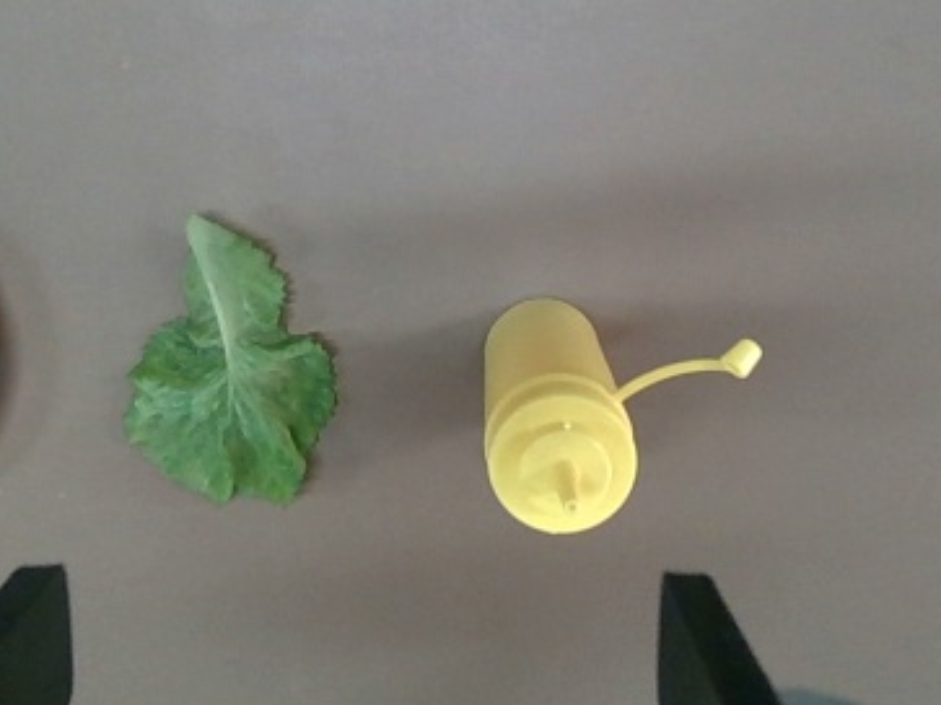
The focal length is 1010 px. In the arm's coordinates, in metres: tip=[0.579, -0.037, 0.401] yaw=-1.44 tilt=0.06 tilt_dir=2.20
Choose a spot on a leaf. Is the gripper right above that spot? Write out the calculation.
Leaf: pixel (237, 395)
Going straight down, the gripper lands at: (454, 234)
Gap right in the picture ≈ -0.124 m
Gap up in the picture ≈ -0.089 m
Picture right, in the arm's axes = (cos(yaw), sin(yaw)) = (cos(-1.44), sin(-1.44)) = (0.130, -0.991)
Picture up, in the arm's axes = (-sin(yaw), cos(yaw)) = (0.991, 0.130)
Move = gap right * picture right + gap up * picture up = -0.124 * (0.130, -0.991) + (-0.089) * (0.991, 0.130) = (-0.104, 0.111) m
Goal = tip + move = (0.579, -0.037) + (-0.104, 0.111) = (0.475, 0.074) m
Length of the move = sqrt((-0.104)^2 + 0.111^2) = 0.152 m
Lined up (within 0.02 m)? 0.152 >= 0.02, so no
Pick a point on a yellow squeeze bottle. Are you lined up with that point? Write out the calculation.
Yellow squeeze bottle: pixel (558, 447)
Going straight down, the gripper lands at: (454, 234)
Gap right in the picture ≈ 0.046 m
Gap up in the picture ≈ -0.062 m
Picture right, in the arm's axes = (cos(yaw), sin(yaw)) = (cos(-1.44), sin(-1.44)) = (0.130, -0.991)
Picture up, in the arm's axes = (-sin(yaw), cos(yaw)) = (0.991, 0.130)
Move = gap right * picture right + gap up * picture up = 0.046 * (0.130, -0.991) + (-0.062) * (0.991, 0.130) = (-0.055, -0.054) m
Goal = tip + move = (0.579, -0.037) + (-0.055, -0.054) = (0.524, -0.091) m
Length of the move = sqrt((-0.055)^2 + (-0.054)^2) = 0.077 m
Lined up (within 0.02 m)? 0.077 >= 0.02, so no
